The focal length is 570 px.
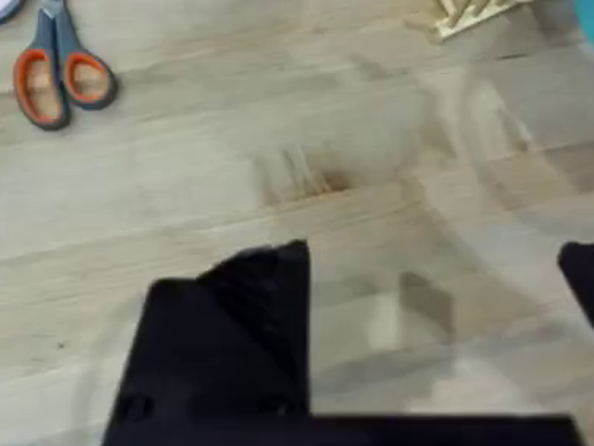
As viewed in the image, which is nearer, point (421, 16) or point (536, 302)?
point (536, 302)

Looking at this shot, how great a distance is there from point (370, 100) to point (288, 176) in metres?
0.100

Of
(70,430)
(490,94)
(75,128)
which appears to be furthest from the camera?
(490,94)

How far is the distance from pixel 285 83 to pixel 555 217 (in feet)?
0.859

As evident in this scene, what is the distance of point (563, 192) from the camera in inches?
19.70

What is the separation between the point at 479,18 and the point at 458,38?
0.024m

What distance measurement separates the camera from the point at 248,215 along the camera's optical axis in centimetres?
47.6

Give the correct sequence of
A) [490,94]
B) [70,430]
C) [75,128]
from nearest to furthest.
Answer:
[70,430], [75,128], [490,94]

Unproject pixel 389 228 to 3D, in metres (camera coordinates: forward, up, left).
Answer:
(0.483, -0.005, -0.078)

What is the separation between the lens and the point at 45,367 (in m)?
0.445

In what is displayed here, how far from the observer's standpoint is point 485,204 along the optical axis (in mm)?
493

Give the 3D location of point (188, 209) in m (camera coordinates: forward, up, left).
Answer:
(0.473, 0.011, 0.089)

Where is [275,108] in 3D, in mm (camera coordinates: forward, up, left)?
(492, 98, 18)

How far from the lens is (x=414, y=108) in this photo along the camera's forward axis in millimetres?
502

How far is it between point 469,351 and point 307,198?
184 mm

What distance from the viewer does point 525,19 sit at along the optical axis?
524 mm

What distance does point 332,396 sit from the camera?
0.458 meters

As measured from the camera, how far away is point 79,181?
0.470m

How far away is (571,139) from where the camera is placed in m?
0.509

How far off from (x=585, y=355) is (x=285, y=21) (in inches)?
15.09

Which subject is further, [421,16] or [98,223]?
[421,16]

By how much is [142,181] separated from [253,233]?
0.100 metres

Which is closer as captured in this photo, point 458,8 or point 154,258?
point 154,258
